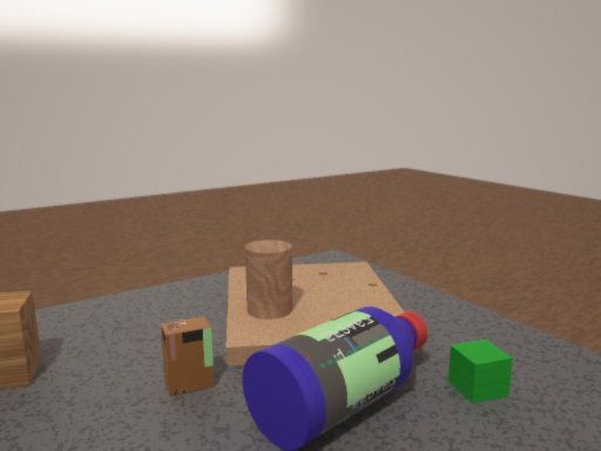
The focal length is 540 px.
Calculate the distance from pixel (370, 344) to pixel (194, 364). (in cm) 13.6 cm
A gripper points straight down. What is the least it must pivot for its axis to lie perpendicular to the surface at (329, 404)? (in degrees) 83 degrees
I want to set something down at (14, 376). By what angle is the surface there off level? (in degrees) 90 degrees
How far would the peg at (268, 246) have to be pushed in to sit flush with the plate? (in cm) 6.4 cm
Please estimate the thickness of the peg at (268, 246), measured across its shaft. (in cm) 4.4 cm
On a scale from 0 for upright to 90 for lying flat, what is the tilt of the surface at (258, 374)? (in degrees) 0 degrees
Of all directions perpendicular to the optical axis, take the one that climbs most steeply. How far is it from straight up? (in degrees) 14 degrees
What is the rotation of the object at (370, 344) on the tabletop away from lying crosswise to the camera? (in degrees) 44 degrees
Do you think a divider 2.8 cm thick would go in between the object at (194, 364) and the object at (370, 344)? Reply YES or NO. YES
